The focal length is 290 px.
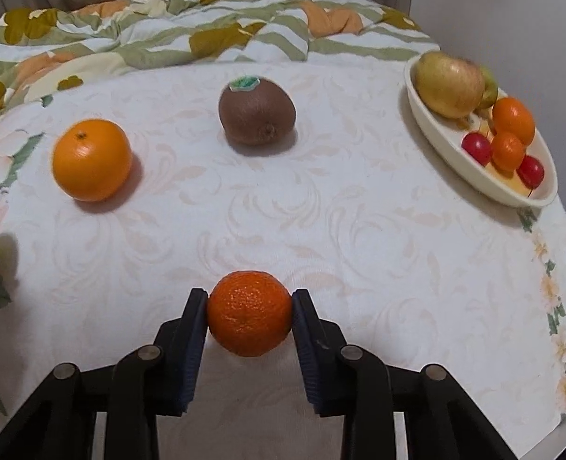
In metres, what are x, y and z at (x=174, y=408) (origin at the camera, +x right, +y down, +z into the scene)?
(-0.026, 0.046, 0.059)

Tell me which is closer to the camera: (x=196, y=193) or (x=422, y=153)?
(x=196, y=193)

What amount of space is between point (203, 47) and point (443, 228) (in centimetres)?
61.9

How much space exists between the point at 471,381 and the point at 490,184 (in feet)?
0.456

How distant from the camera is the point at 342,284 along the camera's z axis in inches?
6.40

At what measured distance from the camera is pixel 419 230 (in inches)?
7.28

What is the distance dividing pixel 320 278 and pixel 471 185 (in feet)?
0.542

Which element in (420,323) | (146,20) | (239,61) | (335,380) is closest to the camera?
(335,380)

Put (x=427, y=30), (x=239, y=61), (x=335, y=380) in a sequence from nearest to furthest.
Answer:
(x=335, y=380)
(x=239, y=61)
(x=427, y=30)

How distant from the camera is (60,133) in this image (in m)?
0.198

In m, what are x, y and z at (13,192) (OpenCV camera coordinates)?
(-0.230, -0.032, 0.166)

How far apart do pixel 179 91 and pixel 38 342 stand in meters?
0.236

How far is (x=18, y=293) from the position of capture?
0.434ft

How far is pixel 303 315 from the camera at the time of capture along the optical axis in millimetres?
101

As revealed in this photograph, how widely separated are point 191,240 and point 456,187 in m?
0.209

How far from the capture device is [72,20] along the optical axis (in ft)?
1.767

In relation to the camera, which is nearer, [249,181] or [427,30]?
[249,181]

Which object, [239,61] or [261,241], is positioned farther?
[239,61]

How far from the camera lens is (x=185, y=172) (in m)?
0.188

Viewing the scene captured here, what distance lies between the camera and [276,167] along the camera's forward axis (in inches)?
7.74

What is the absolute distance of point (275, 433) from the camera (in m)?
0.122

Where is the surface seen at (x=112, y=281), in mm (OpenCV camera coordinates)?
(-101, 32, 148)

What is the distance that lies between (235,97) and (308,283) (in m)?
0.127
